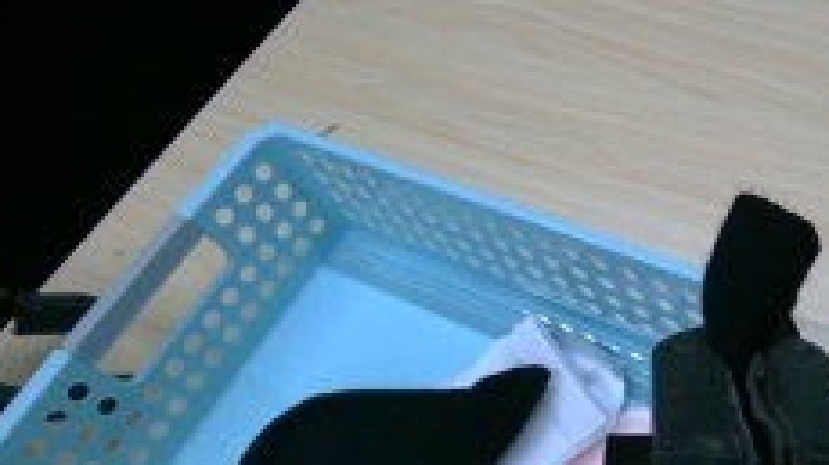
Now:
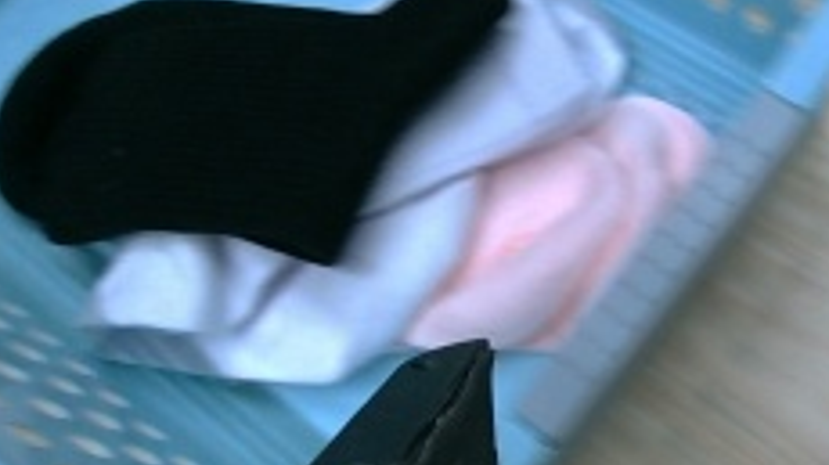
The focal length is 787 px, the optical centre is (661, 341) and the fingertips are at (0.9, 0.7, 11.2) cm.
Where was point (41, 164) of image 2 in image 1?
out of view
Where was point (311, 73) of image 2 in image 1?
[436, 439]
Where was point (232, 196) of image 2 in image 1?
out of view
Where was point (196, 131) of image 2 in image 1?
out of view
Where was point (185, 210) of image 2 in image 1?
out of view
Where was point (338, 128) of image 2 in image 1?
out of view
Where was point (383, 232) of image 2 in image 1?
out of view
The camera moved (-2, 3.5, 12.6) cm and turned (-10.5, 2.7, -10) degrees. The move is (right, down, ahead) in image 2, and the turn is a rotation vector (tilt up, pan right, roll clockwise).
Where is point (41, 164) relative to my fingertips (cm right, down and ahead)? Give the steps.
Same point in image 1: out of view, so can't triangulate
Depth: about 24.1 cm
Right of the camera: about -19.2 cm
Down from the camera: about -5.5 cm
From the fingertips = (right, down, depth) - fingertips = (-19.2, -5.5, 24.1) - (0.9, 0.7, 11.2) = (-20.1, -6.2, 12.9) cm
Would closing now pinch that exact spot? no
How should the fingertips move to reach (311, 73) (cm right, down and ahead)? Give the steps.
Same point in image 1: (436, 439)
Lens distortion: small
With the camera's turn undone = (436, 439) rotated by (10.5, -2.7, 10) degrees = (395, 251)
Disparity in y = 251 - 73 = 178 px
Pixels from centre = 251 - 341 = -90 px
Depth = (focal length * move down - pixels from centre * move ahead) / disparity = (787 * 3.5 - (-90) * 12.6) / 178 = (2754.5 - (-1134)) / 178 = 3888.5 / 178 = 21.8 cm
Right of the camera = (x - centre x) * depth / focal length = (311 - 661) * 21.8 / 787 = -9.7 cm
Down from the camera = (y - centre y) * depth / focal length = (73 - 341) * 21.8 / 787 = -7.4 cm
From the fingertips = (right, down, depth) - fingertips = (-9.7, -7.4, 21.8) - (0.9, 0.7, 11.2) = (-10.6, -8.1, 10.6) cm
Would closing now pinch that exact spot? no
